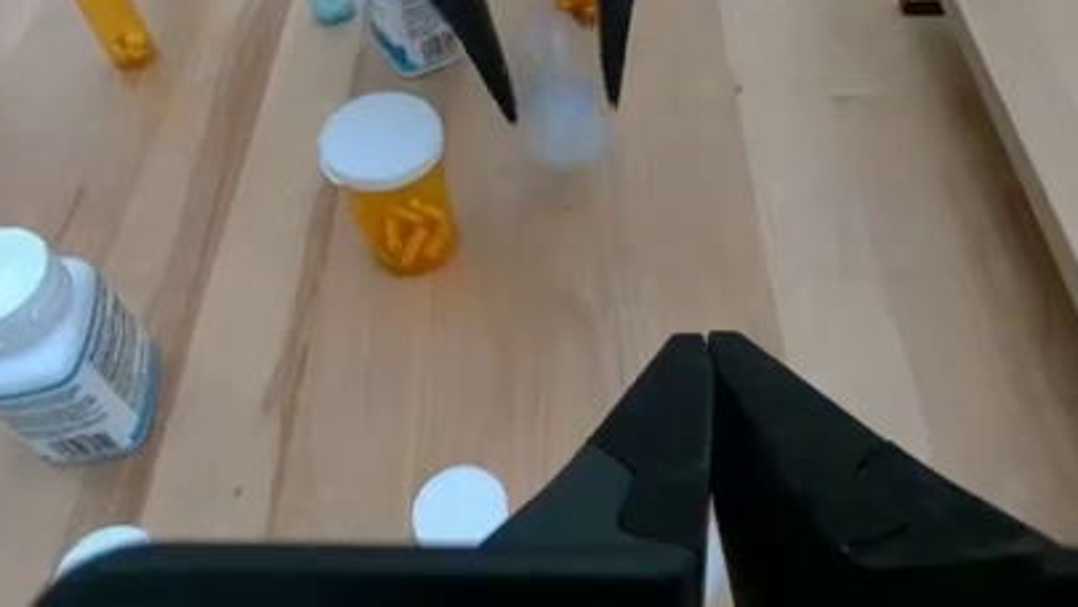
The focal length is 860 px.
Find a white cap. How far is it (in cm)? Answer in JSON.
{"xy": [381, 137], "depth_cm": 32.0}
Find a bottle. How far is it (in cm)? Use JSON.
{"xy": [25, 318], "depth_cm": 25.9}
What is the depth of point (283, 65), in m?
0.441
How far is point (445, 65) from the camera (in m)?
0.436
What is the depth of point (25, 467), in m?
0.307
